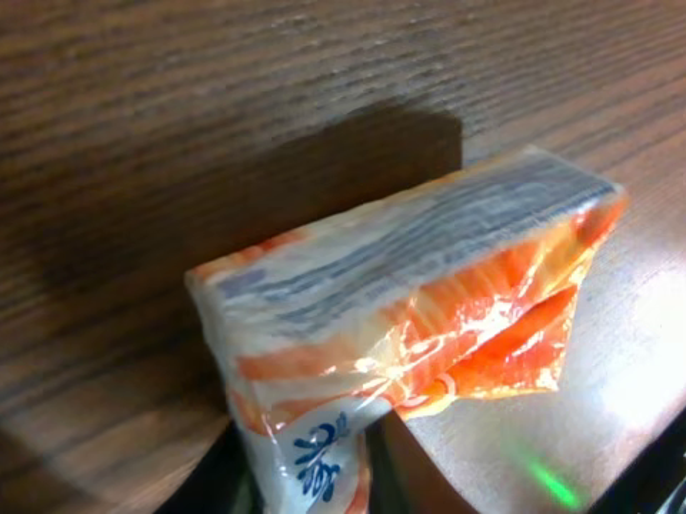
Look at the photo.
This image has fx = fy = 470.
If you measured from the camera, would the surface at (680, 316) or the surface at (125, 270) be closer? Answer in JSON.
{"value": "surface at (125, 270)"}
The surface at (185, 373): more than 20 centimetres from the lens or not? Answer in JSON.
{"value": false}
Ranking the surface at (609, 172) and the surface at (126, 427) by distance from the camera, which comes out farther? Answer in JSON.
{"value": "surface at (609, 172)"}
Let me know the depth of the surface at (253, 461). I need it in centimeters. Answer in JSON.
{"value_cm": 6.8}
